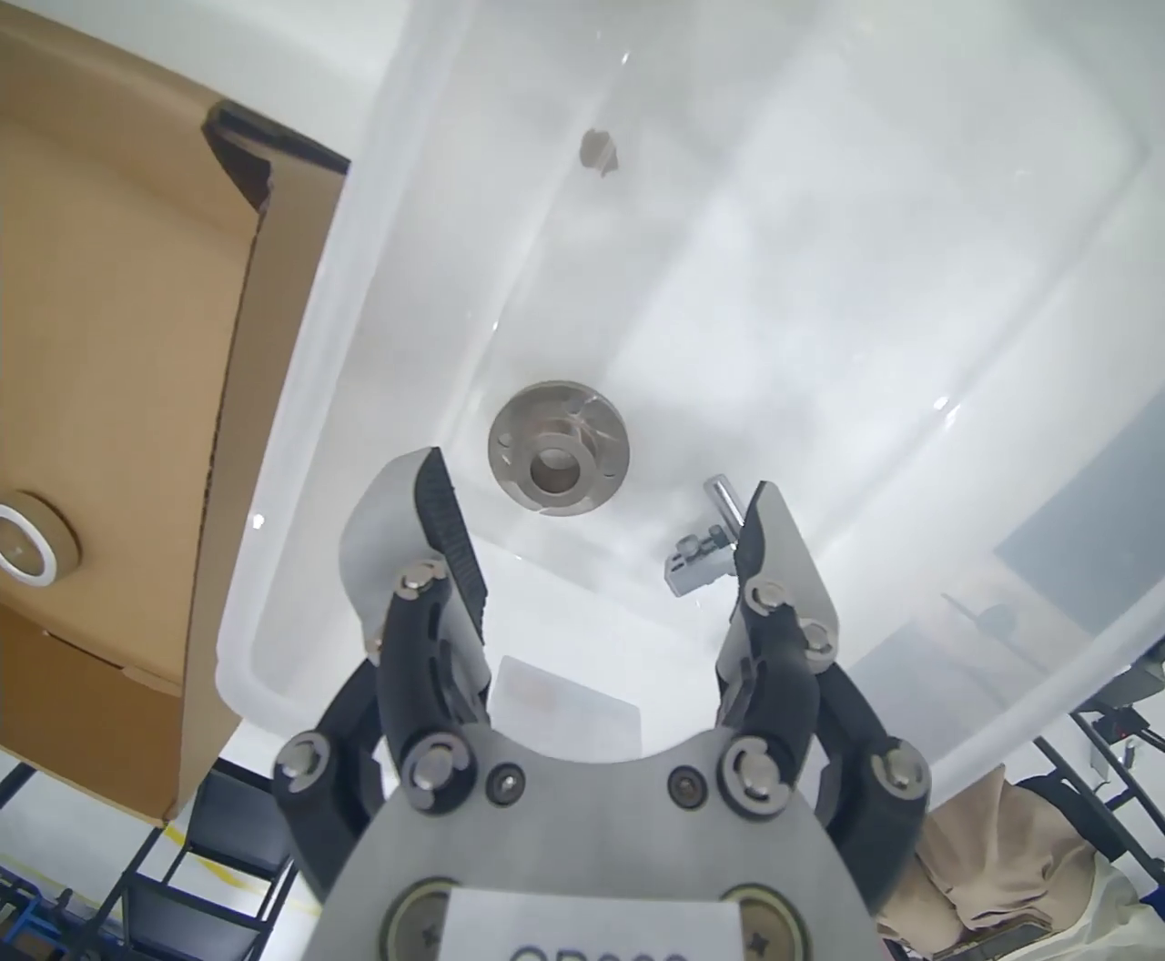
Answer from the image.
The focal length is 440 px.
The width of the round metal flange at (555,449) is 5.4 cm.
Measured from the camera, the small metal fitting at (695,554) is 18.7 cm away.
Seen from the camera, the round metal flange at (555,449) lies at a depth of 16.4 cm.
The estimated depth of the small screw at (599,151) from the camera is 13.4 cm.
